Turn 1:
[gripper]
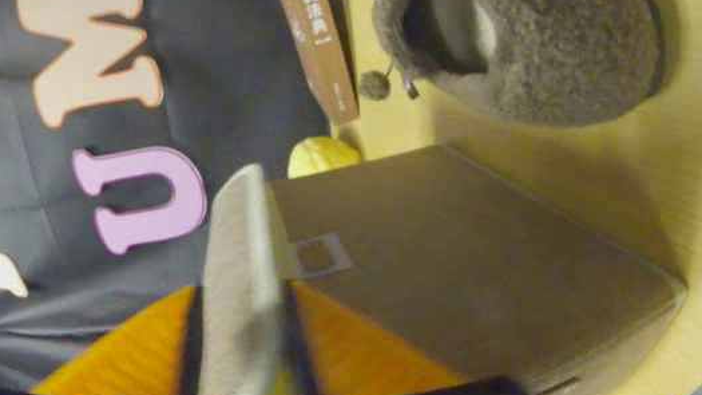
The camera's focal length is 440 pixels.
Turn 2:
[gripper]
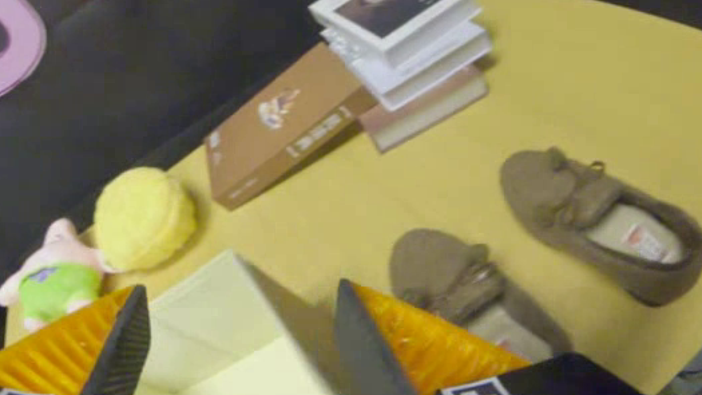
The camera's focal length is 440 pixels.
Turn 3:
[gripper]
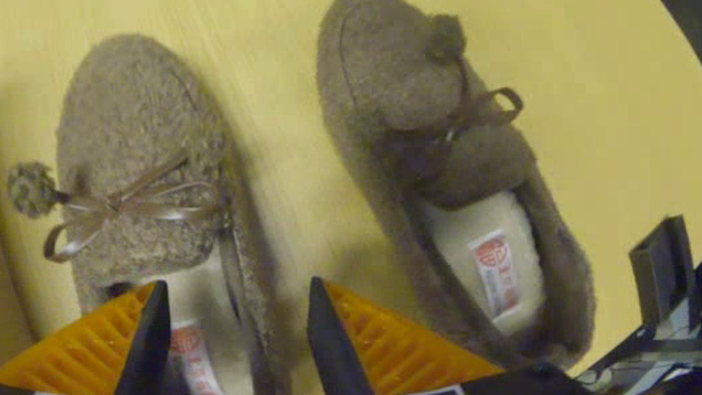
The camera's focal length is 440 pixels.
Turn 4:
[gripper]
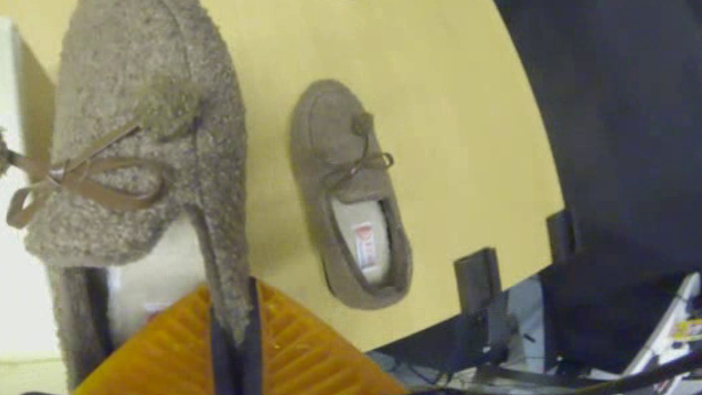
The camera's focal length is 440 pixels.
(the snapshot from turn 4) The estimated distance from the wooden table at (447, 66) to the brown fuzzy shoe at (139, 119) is 479 mm.
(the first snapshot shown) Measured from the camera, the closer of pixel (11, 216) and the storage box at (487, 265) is the storage box at (487, 265).
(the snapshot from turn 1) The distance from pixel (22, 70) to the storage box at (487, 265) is 993 mm.
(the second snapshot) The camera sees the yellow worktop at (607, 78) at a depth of 460 mm.
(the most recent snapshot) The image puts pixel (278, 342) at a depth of 112 mm.
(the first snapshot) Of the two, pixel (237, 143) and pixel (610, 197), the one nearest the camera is pixel (610, 197).
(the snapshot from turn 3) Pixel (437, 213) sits 174 mm from the camera.
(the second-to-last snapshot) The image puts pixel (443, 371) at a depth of 100 mm.
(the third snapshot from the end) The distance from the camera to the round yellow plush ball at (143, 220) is 532 mm.
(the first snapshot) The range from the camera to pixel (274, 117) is 942 mm.
